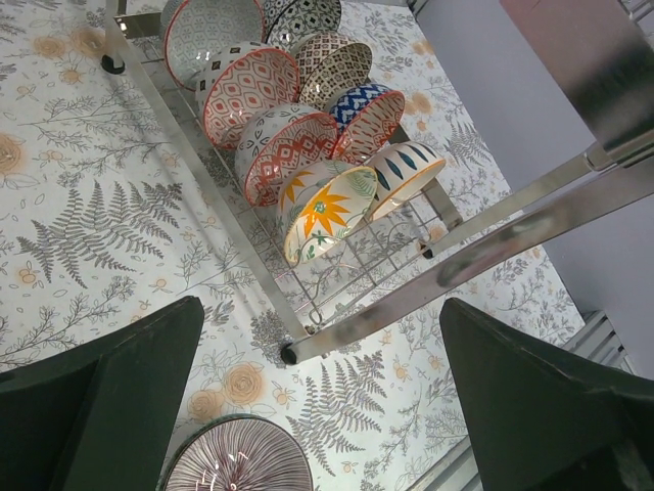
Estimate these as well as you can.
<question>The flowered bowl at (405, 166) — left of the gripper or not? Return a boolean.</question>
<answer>False</answer>
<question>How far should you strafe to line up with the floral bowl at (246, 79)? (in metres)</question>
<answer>Left: 0.086 metres.</answer>
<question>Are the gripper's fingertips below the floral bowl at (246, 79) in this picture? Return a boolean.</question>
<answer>True.</answer>
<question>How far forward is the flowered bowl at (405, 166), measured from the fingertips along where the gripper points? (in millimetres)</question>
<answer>253 millimetres.</answer>
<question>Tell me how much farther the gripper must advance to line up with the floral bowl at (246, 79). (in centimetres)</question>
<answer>34.4 centimetres.</answer>
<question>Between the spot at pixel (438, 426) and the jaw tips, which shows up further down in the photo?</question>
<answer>The spot at pixel (438, 426).</answer>
